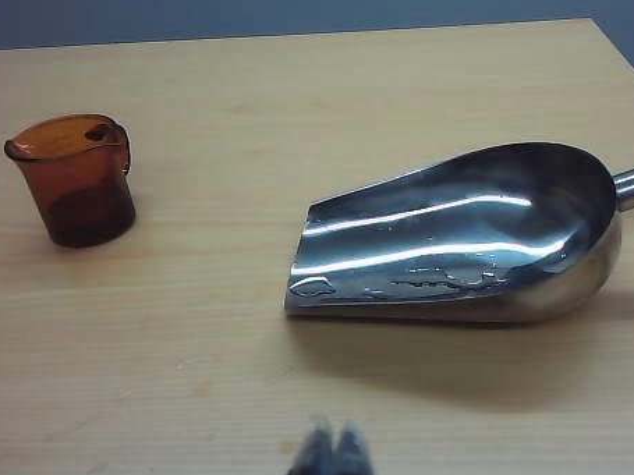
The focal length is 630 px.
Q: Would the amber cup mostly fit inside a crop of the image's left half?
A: Yes.
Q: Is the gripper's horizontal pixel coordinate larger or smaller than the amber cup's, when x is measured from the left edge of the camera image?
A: Larger.
